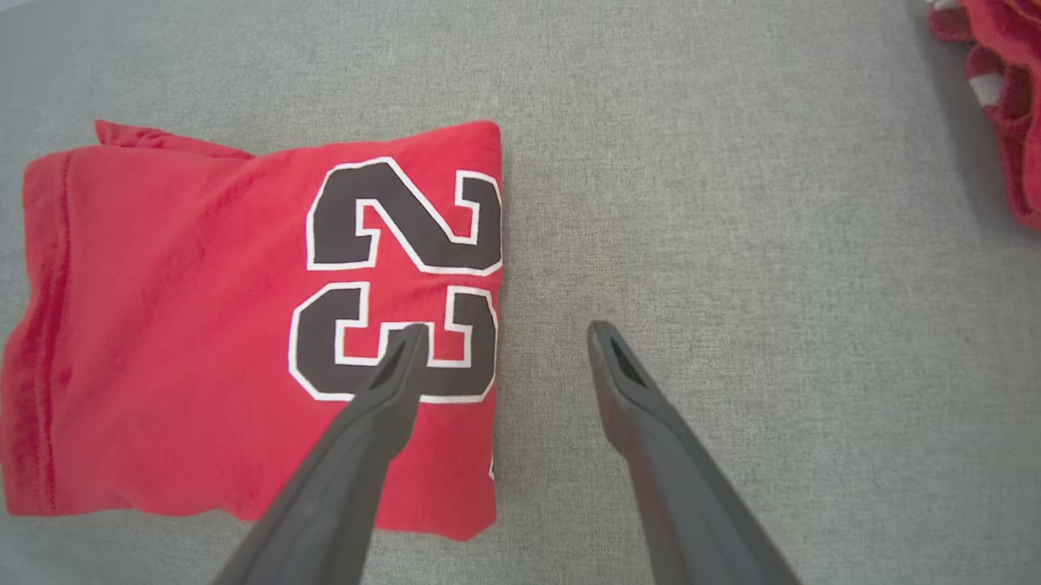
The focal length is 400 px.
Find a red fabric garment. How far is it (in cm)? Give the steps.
Location: (218, 287)
Endpoints: (245, 518), (255, 157)
Apparent span = √((255 − 245)² + (518 − 157)²) = 361 px
Physical span ≈ 14.8 cm
Depth = focal length × physical span / apparent span = 400 × 14.8 / 361 = 16.4 cm
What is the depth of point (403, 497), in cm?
14.1
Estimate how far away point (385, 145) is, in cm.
16.0
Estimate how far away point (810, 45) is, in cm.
19.0
